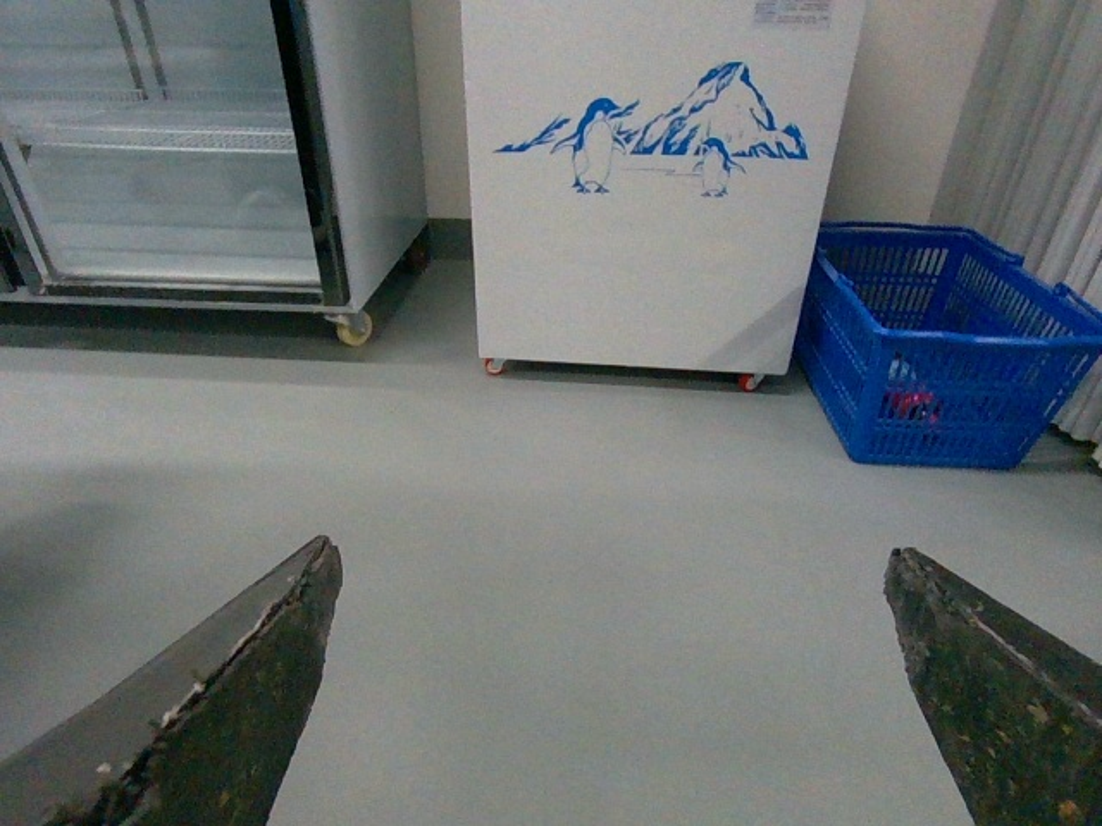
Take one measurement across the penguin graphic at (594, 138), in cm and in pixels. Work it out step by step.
Real size ≈ 12.0 cm
Endpoints: (573, 183), (612, 101)
Size in the image = √((612 − 573)² + (183 − 101)²) = 91 px
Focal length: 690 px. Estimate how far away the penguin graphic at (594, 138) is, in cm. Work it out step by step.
Depth = focal length × real size ÷ size in the image = 690 × 12.0 ÷ 91 = 91.0 cm
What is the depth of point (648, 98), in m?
0.915
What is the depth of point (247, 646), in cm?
7.4
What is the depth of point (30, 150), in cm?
105.0
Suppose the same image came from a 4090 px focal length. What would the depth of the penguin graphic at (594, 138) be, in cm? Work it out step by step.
Depth = focal length × real size ÷ size in the image = 4090 × 12.0 ÷ 91 = 539.3 cm
